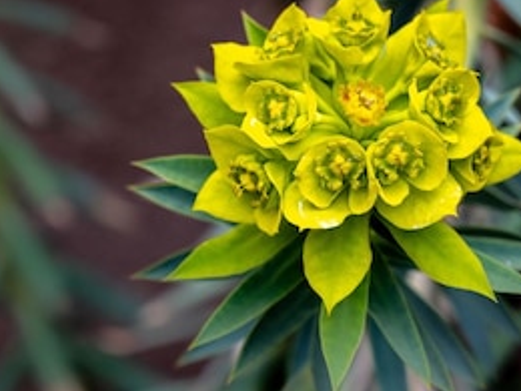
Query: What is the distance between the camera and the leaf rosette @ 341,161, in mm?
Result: 284 mm.
